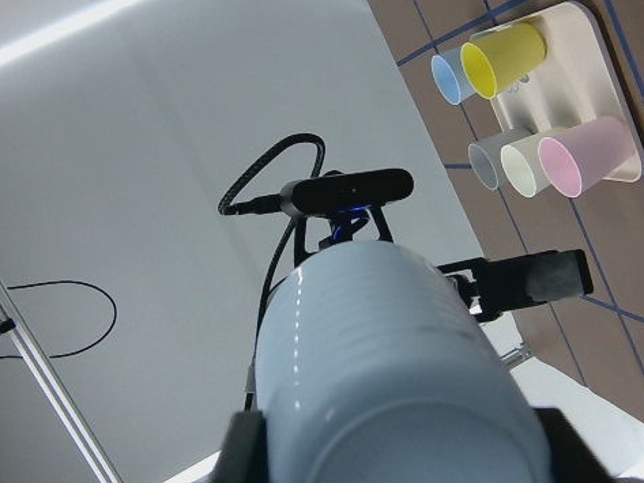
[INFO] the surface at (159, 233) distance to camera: 8 ft
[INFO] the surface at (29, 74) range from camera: 7 ft
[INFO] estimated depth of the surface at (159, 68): 7 ft
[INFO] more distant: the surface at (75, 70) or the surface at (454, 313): The surface at (75, 70)
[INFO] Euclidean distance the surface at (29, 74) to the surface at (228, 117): 2 ft
